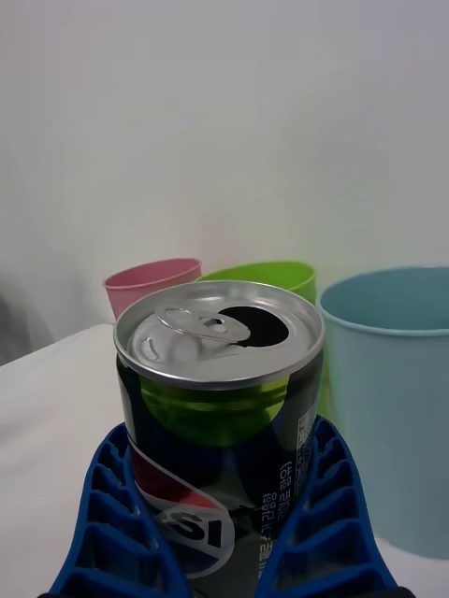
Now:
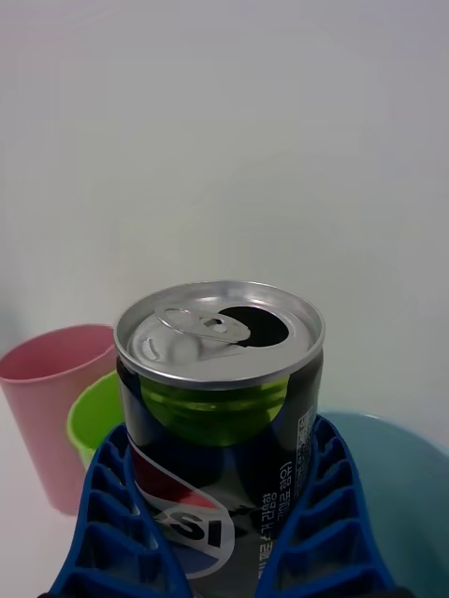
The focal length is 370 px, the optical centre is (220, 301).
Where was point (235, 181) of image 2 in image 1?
[306, 114]
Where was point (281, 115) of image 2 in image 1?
[345, 55]
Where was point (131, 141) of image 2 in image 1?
[213, 96]
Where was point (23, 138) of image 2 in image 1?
[111, 110]
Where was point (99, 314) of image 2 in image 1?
[174, 257]
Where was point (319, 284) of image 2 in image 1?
[377, 188]
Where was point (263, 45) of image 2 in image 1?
[330, 0]
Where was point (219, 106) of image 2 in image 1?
[293, 55]
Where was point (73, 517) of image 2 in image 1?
hidden
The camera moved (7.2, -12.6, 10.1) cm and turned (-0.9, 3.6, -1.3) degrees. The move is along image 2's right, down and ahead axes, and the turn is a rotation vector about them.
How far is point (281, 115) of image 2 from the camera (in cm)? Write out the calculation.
Match in image 1: (345, 55)
Lens distortion: too large to triangulate
Depth ≈ 33.4 cm
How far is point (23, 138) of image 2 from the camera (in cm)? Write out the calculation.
Match in image 1: (111, 110)
Lens distortion: small
With the camera's turn undone = (111, 110) rotated by (0.9, -3.6, 1.3) degrees = (89, 96)
Shift in x = 89 - 23 = 66 px
Pixels from centre = 89 - 220 = -131 px
Depth = (focal length · move right - pixels from centre · move ahead) / shift = (370 · 7.2 - (-131) · 10.1) / 66 = (2664 - (-1323.1)) / 66 = 3987.1 / 66 = 60.4 cm
